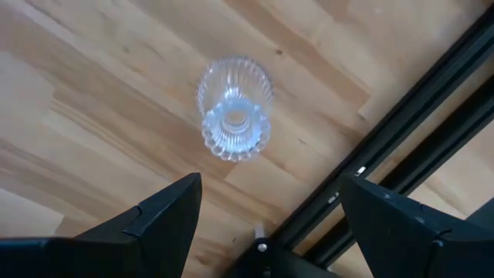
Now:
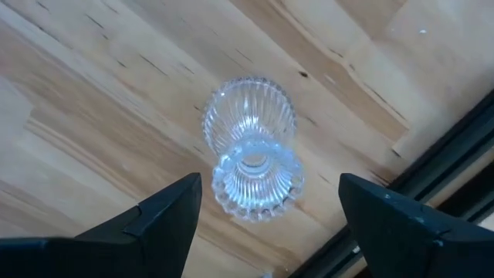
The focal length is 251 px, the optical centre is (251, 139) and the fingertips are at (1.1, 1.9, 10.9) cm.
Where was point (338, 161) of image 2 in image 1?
[313, 126]
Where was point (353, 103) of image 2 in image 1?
[322, 74]
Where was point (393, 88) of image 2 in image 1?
[355, 60]
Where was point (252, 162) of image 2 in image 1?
[235, 121]
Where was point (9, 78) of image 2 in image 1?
[33, 65]
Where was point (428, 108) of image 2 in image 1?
[386, 77]
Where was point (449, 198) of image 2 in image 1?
[408, 156]
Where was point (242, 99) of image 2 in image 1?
[226, 74]
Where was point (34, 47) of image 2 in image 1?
[52, 38]
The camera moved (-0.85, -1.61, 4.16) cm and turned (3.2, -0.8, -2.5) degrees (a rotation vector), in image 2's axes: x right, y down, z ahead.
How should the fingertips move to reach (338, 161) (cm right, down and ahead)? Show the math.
Match in image 1: (313, 126)
Lens distortion: small
With the camera's turn undone = (313, 126) rotated by (-3.2, 0.8, 2.5) degrees = (317, 143)
Disparity in x = 317 - 338 = -21 px
Pixels from centre = 317 - 251 = 66 px
Depth = (focal length * move right - pixels from centre * move ahead) / disparity = (251 * (-0.85) - 66 * 4.16) / (-21) = (-213.35 - 274.56) / (-21) = -487.91 / (-21) = 23.2 cm
Right of the camera = (x - centre x) * depth / focal length = (338 - 251) * 23.2 / 251 = 8.0 cm
Down from the camera = (y - centre y) * depth / focal length = (161 - 139) * 23.2 / 251 = 2.0 cm
From the fingertips = (right, down, depth) - fingertips = (8.0, 2.0, 23.2) - (1.1, 1.9, 10.9) = (6.9, 0.1, 12.3) cm
If I closed now, would that point be between the fingertips? no
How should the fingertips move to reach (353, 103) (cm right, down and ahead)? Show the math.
Match in image 1: (322, 74)
Lens distortion: small
With the camera's turn undone = (322, 74) rotated by (-3.2, 0.8, 2.5) degrees = (327, 92)
Disparity in x = 327 - 353 = -26 px
Pixels from centre = 327 - 251 = 76 px
Depth = (focal length * move right - pixels from centre * move ahead) / disparity = (251 * (-0.85) - 76 * 4.16) / (-26) = (-213.35 - 316.16) / (-26) = -529.51 / (-26) = 20.4 cm
Right of the camera = (x - centre x) * depth / focal length = (353 - 251) * 20.4 / 251 = 8.3 cm
Down from the camera = (y - centre y) * depth / focal length = (103 - 139) * 20.4 / 251 = -2.9 cm
From the fingertips = (right, down, depth) - fingertips = (8.3, -2.9, 20.4) - (1.1, 1.9, 10.9) = (7.2, -4.8, 9.5) cm
If I closed now, would that point be between the fingertips? no
